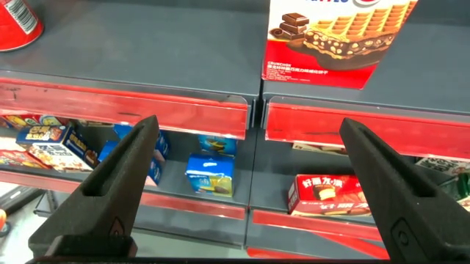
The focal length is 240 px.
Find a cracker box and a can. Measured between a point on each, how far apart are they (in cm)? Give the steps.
Cracker box: at (332, 36), depth ≈ 17.8 cm
Can: at (22, 26), depth ≈ 26.0 cm
Difference across the image ≈ 30.7 cm
Depth difference = 26.0 − 17.8 = 8.2 cm
Straight-line distance = √(difference across the image² + depth difference²) = √(30.7² + 8.2²) = 31.8 cm
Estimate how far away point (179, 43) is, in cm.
26.4
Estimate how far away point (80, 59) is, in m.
0.26
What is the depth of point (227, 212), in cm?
54.1
